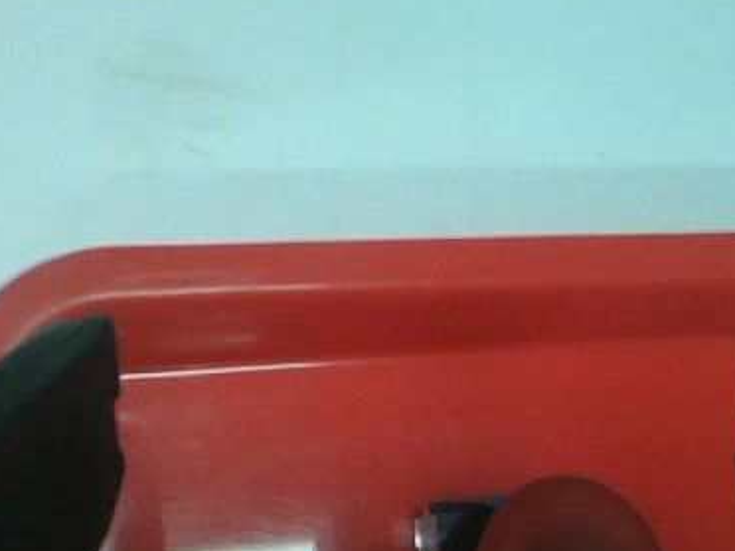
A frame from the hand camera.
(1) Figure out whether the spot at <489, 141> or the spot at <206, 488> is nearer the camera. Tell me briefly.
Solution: I'd say the spot at <206, 488>.
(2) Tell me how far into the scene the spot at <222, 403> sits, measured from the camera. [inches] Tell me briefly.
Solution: It's about 10.4 in away.
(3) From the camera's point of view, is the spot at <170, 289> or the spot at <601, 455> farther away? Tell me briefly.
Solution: Looks like the spot at <601, 455>.
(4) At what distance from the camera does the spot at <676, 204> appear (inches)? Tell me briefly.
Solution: Somewhere near 12.0 in.
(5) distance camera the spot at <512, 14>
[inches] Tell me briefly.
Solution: It's roughly 12.5 in from the lens.
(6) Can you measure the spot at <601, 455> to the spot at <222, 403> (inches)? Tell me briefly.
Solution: Approximately 4.2 in.
